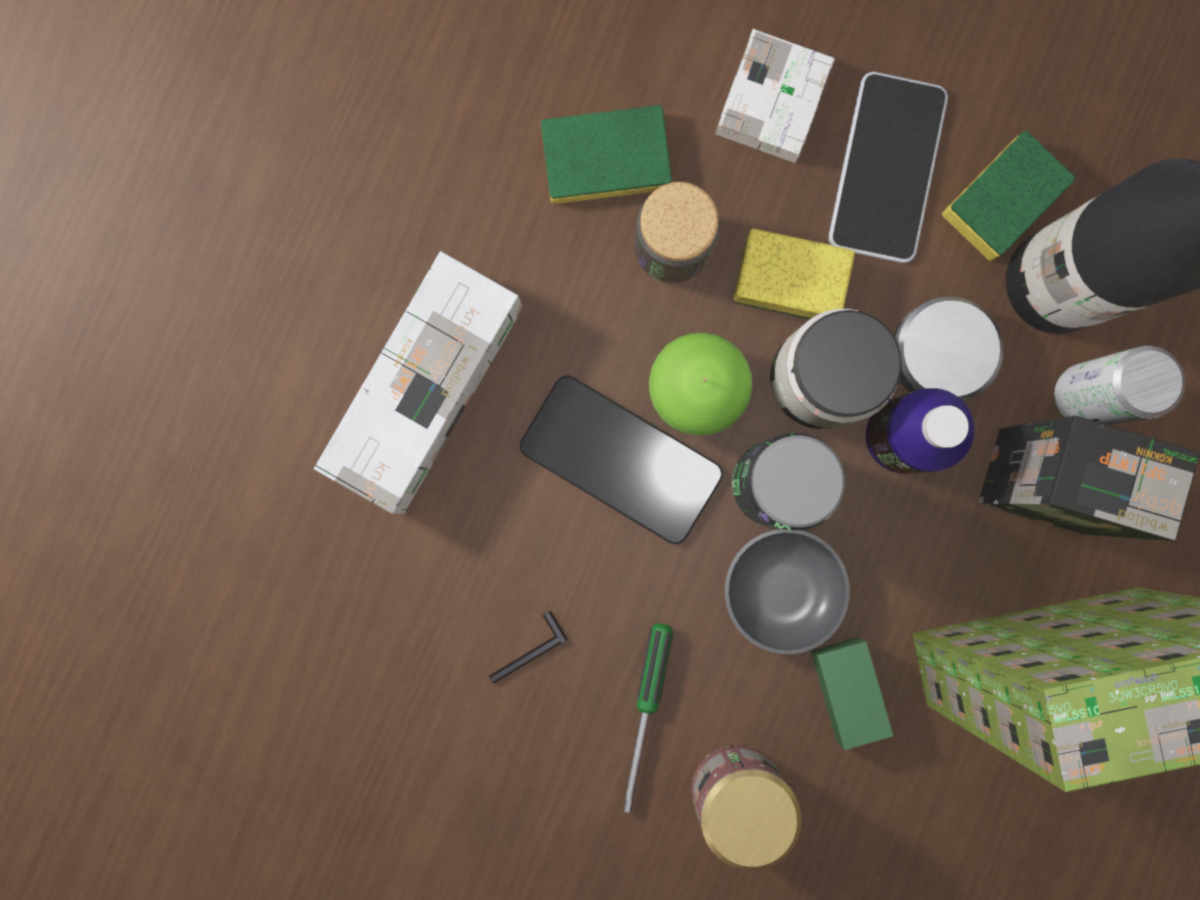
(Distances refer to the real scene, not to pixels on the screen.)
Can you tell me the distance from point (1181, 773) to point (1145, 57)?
59.3 cm

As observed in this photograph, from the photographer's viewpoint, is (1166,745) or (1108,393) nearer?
(1166,745)

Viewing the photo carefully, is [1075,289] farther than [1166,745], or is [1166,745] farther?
[1075,289]

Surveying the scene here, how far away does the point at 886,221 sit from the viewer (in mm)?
1110

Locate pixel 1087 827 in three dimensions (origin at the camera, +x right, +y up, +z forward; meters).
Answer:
(0.398, -0.309, 1.101)

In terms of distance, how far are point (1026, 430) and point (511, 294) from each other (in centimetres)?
41.1

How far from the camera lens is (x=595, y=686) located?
110.4cm

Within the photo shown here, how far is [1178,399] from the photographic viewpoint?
0.981 meters

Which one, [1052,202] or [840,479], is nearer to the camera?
[840,479]

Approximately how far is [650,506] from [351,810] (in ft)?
1.142

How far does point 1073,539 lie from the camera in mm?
1110

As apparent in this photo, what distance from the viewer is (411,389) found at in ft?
3.425

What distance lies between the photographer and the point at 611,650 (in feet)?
3.626

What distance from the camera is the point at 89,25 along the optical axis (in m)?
1.122

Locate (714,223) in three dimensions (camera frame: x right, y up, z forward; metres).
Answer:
(0.086, 0.170, 1.011)

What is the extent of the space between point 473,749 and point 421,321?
351mm

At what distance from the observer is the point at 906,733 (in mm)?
1104
